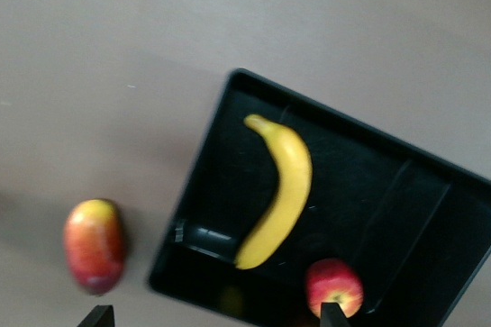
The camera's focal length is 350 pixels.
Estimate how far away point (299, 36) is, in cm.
39.1
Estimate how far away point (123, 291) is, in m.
0.474
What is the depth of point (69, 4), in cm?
37.4
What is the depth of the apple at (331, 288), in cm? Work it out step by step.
Physical size ≈ 6.7 cm
Opposite edges: (305, 288), (362, 288)
Apparent size = 362 - 305 = 57 px
Distance from the camera = focal length * physical size / apparent size = 350 * 6.7 / 57 = 41.1 cm
